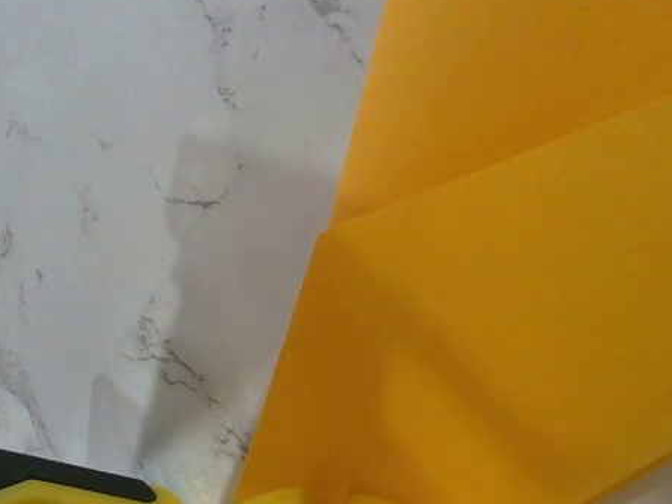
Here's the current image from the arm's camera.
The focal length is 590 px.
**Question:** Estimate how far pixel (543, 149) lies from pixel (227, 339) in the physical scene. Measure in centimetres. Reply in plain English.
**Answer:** That's roughly 7.7 cm.

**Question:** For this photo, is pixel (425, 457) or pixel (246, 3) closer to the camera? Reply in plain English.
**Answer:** The closer one is pixel (425, 457).

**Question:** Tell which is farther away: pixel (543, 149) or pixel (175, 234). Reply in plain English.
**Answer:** Pixel (175, 234) is more distant.

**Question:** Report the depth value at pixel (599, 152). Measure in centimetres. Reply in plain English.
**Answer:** Around 6.2 cm.

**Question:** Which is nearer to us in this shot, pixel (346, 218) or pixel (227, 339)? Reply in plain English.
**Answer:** Pretty sure it's pixel (346, 218).

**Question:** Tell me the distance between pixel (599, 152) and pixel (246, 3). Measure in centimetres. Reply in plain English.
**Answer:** Roughly 7.5 cm in a straight line.

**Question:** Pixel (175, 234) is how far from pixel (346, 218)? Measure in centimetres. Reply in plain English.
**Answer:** The distance is about 5.0 cm.

